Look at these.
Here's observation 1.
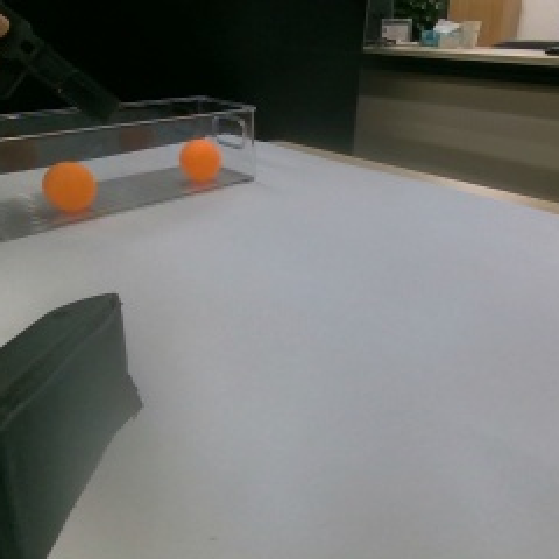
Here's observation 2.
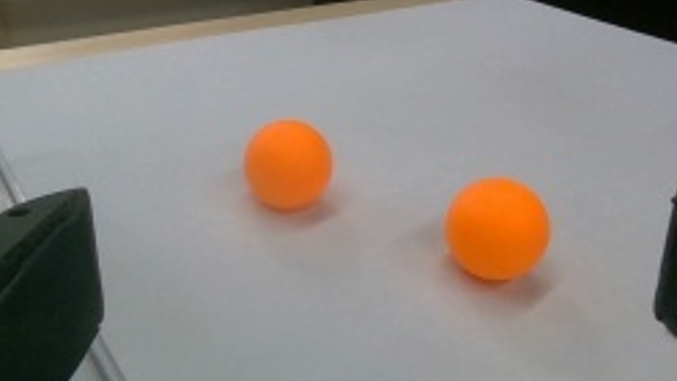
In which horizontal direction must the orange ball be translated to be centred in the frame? left
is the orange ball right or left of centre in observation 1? left
